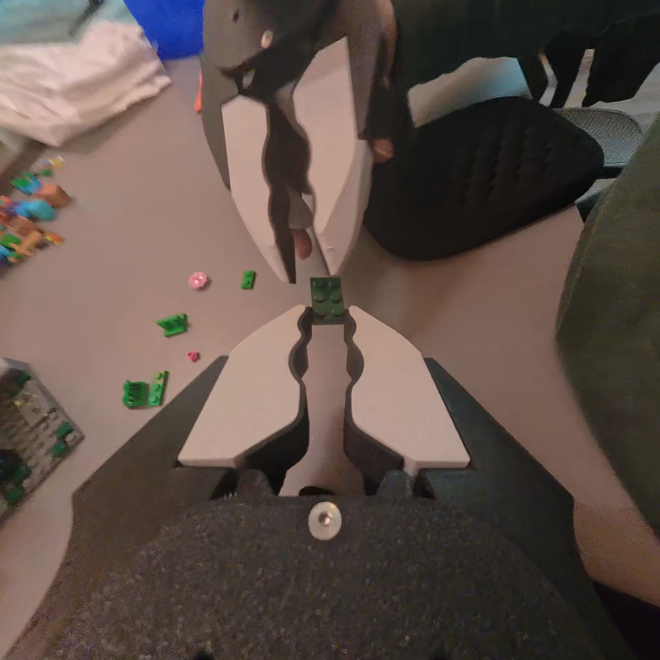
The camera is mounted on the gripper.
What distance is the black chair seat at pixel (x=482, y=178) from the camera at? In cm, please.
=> ~21 cm
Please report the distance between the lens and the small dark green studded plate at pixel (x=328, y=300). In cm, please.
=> ~14 cm
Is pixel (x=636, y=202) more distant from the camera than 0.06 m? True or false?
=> true
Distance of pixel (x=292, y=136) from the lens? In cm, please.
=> ~14 cm
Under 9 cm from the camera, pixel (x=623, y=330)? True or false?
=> false
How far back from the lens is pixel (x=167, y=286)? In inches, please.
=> ~9 in
